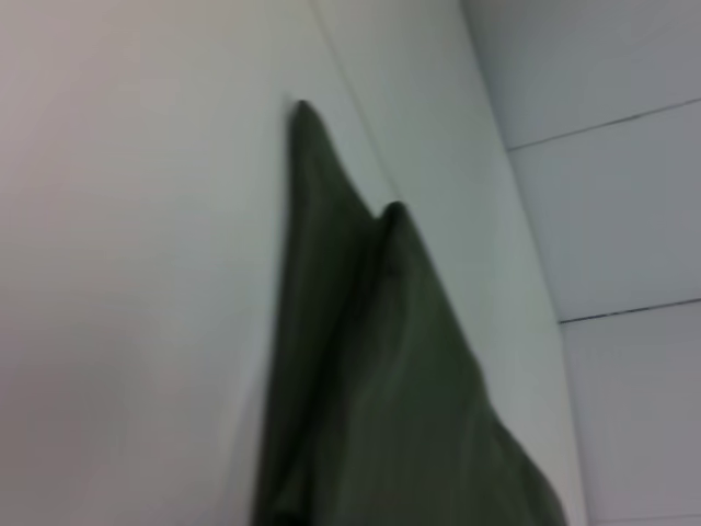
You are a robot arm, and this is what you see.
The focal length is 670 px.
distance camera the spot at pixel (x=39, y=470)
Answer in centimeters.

around 13.0 cm

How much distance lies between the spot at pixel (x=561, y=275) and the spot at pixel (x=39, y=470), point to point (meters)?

around 1.142 m

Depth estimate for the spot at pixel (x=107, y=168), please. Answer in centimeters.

around 16.9 cm

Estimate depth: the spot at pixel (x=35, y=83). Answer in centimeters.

around 15.2 cm

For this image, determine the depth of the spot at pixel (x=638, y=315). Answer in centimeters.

around 120.8 cm

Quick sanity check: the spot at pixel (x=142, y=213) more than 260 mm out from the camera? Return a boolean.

false

